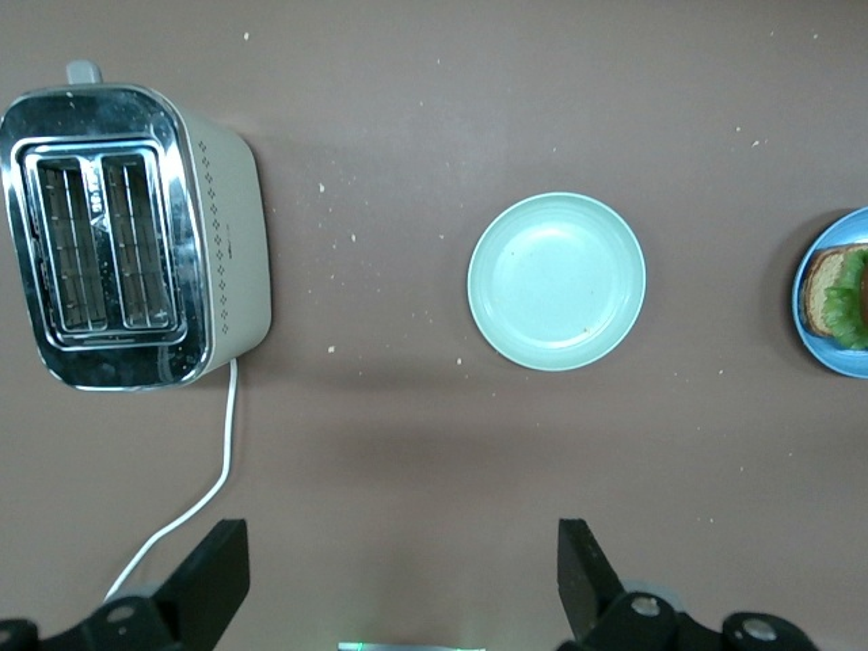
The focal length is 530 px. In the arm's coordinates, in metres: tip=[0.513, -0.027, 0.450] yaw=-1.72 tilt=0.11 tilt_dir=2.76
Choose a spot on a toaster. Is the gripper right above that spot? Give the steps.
Toaster: pixel (137, 220)
Going straight down, the gripper lands at: (439, 309)
Error right in the picture: about -0.251 m
Error up in the picture: about 0.105 m
Picture right, in the arm's axes = (cos(yaw), sin(yaw)) = (cos(-1.72), sin(-1.72)) = (-0.149, -0.989)
Picture up, in the arm's axes = (-sin(yaw), cos(yaw)) = (0.989, -0.149)
Move = error right * picture right + error up * picture up = -0.251 * (-0.149, -0.989) + 0.105 * (0.989, -0.149) = (0.141, 0.233) m
Goal = tip + move = (0.513, -0.027) + (0.141, 0.233) = (0.654, 0.206) m
Distance to move = sqrt(0.141^2 + 0.233^2) = 0.272 m
Lined up (within 0.02 m)? 0.272 >= 0.02, so no
